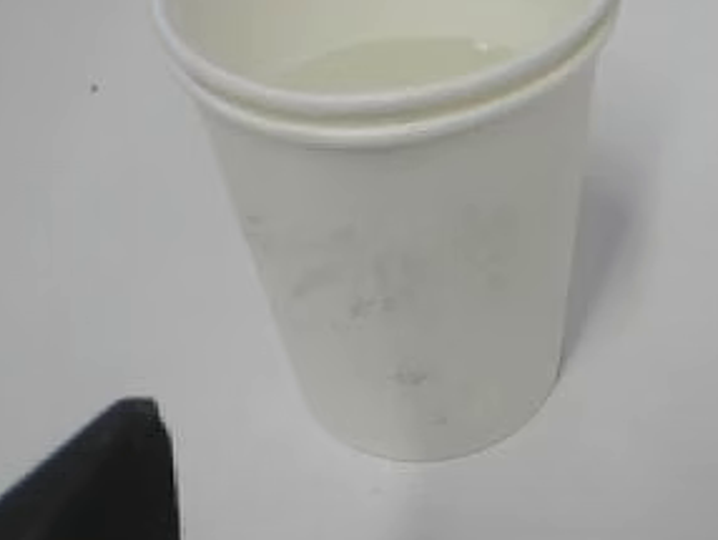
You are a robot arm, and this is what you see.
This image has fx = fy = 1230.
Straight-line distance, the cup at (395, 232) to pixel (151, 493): 7.6 cm.
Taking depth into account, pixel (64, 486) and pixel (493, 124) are 8.9 cm apart.
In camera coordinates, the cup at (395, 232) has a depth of 18.3 cm.
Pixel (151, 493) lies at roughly 11.5 cm from the camera.
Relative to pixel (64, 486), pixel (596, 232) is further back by 17.2 cm.
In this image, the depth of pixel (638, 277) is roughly 26.2 cm.
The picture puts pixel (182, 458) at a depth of 24.1 cm.
